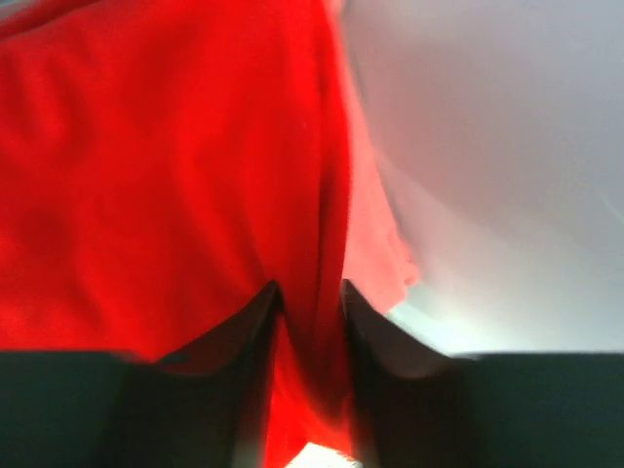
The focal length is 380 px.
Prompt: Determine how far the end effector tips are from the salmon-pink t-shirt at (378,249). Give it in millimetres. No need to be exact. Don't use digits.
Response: eighty-three millimetres

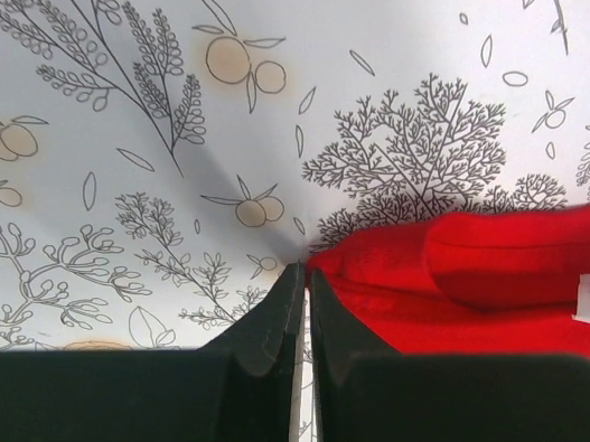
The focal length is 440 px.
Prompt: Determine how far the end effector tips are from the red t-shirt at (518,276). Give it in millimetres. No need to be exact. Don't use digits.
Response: seventy-four millimetres

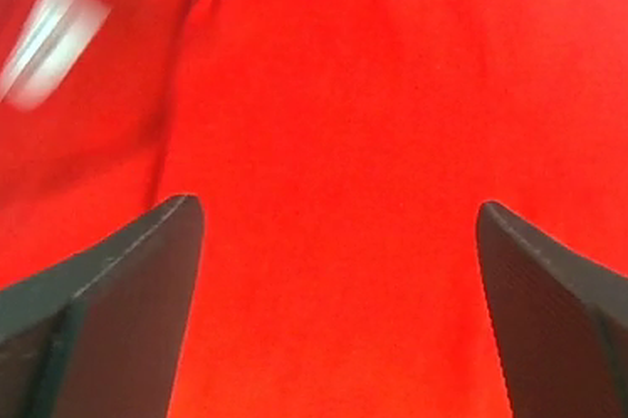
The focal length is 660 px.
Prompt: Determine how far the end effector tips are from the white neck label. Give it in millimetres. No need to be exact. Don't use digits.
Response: ninety-six millimetres

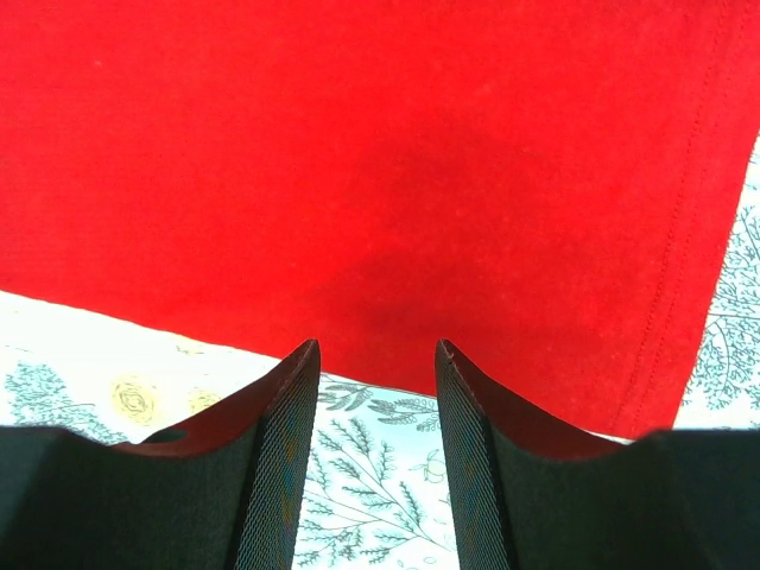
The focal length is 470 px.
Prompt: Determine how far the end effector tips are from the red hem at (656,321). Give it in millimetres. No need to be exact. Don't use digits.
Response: one hundred ten millimetres

